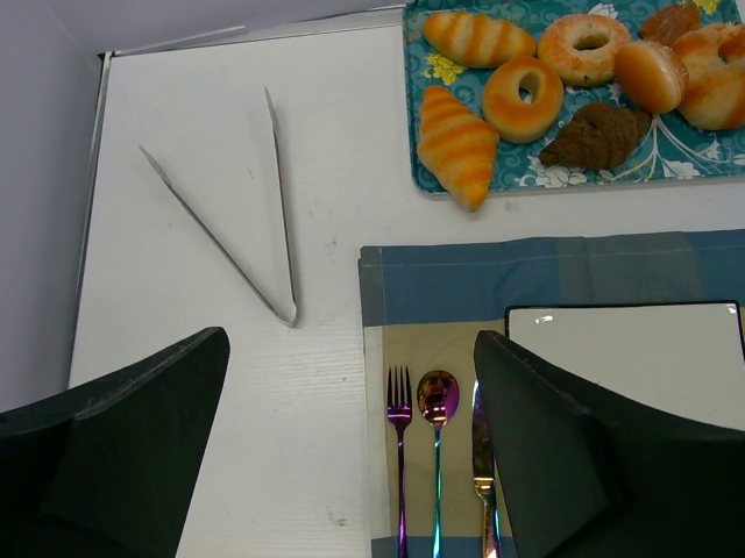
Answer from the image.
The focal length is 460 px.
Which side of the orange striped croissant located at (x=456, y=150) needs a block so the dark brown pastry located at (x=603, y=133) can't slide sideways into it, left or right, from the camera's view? right
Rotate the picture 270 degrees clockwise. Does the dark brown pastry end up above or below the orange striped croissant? above
